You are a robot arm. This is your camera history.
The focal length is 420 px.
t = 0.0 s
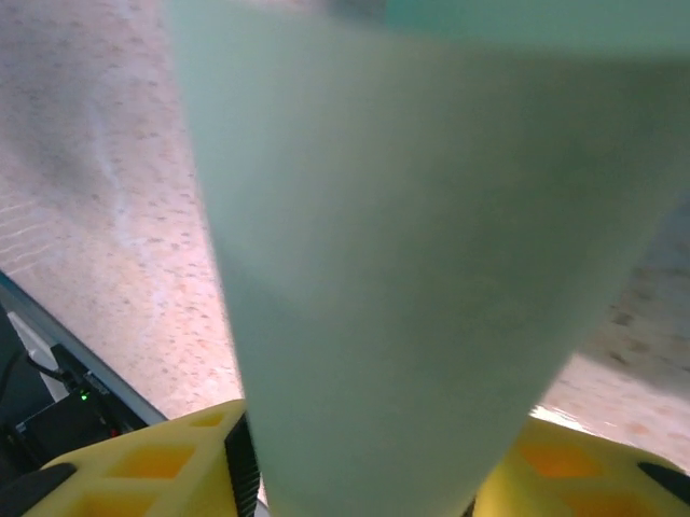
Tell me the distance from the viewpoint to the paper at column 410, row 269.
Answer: 5.2 centimeters.
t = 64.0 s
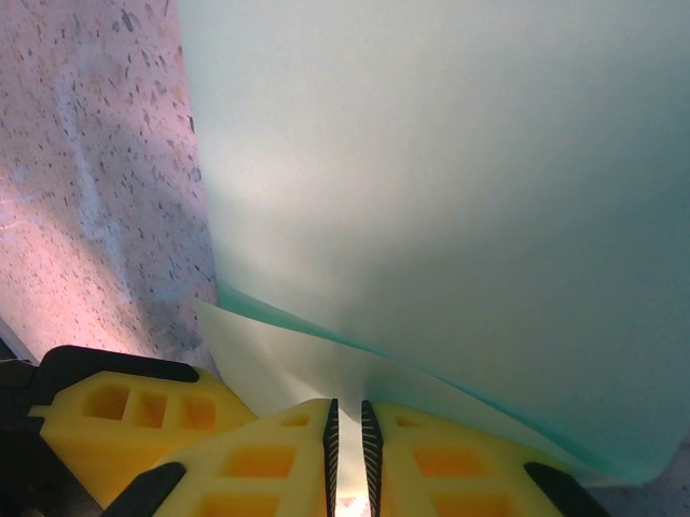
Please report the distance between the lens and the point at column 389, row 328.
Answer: 8.0 centimeters.
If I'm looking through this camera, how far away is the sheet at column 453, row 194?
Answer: 6.2 centimeters.
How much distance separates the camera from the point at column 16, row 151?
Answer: 18.3 centimeters.
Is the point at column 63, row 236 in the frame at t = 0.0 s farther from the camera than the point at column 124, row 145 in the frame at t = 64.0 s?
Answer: Yes.
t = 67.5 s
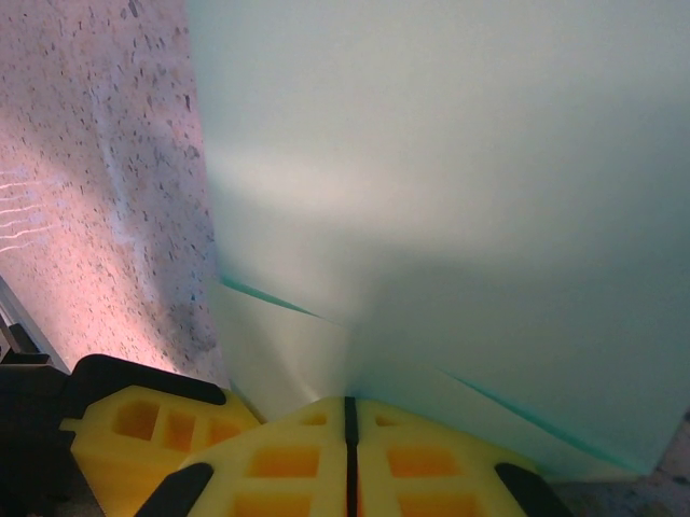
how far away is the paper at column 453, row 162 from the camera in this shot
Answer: 6.0 centimeters.
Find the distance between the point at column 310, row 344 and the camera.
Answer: 9.6 centimeters.
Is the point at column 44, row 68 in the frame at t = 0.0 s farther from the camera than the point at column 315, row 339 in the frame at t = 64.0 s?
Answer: Yes.
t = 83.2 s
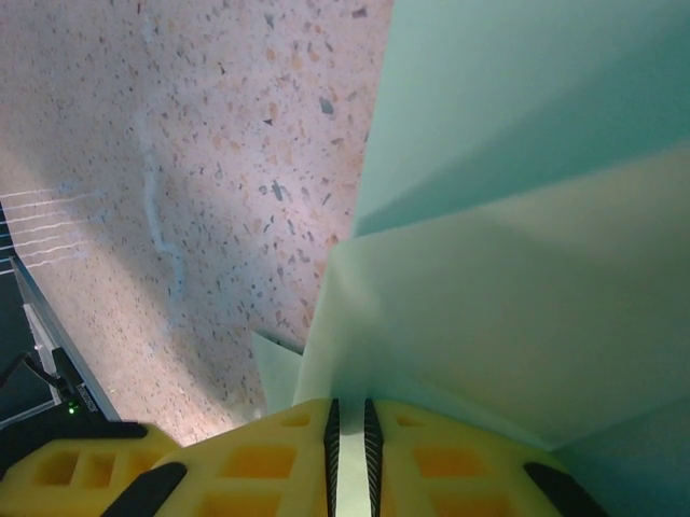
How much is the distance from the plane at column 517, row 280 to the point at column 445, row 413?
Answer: 3.2 centimeters.
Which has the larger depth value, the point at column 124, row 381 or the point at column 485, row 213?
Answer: The point at column 124, row 381.
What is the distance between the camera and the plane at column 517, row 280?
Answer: 6.5 centimeters.
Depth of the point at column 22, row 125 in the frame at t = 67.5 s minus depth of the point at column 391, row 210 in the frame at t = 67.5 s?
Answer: 13.7 centimeters.
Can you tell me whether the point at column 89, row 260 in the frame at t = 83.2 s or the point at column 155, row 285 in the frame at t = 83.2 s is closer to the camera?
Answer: The point at column 155, row 285 in the frame at t = 83.2 s.
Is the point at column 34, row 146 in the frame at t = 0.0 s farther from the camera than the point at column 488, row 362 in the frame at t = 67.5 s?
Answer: Yes.
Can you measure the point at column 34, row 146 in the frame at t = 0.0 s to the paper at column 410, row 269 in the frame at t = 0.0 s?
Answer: 29.7 centimeters.
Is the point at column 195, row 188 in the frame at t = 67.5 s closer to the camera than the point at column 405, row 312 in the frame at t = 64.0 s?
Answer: No.
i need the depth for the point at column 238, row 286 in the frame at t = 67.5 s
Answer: 11.1 centimeters.
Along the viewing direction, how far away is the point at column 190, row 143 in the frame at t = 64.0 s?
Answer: 9.9 centimeters.
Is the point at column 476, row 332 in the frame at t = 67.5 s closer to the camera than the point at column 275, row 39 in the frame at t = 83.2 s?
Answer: Yes.
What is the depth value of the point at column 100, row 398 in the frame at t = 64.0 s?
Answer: 10.9 centimeters.
